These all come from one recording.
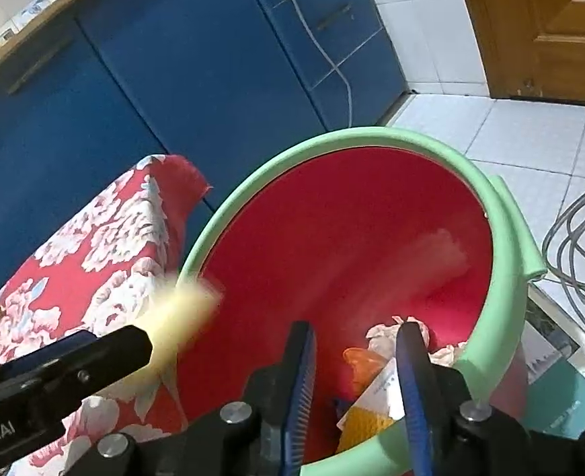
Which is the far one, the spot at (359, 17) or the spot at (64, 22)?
The spot at (359, 17).
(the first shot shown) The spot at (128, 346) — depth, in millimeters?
162 millimetres.
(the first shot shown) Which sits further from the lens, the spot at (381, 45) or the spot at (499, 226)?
The spot at (381, 45).
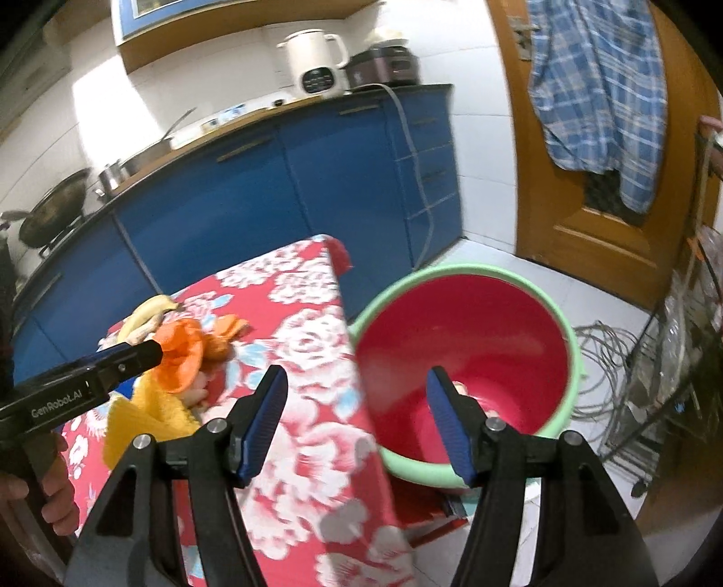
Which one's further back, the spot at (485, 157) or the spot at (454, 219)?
The spot at (454, 219).
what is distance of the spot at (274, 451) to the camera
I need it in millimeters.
189 millimetres.
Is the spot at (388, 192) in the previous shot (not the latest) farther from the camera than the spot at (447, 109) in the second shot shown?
No.
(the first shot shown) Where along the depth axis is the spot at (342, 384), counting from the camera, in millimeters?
419 millimetres.
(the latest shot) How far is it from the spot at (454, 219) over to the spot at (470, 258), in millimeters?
205 millimetres.
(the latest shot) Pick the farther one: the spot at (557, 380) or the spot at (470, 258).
The spot at (470, 258).
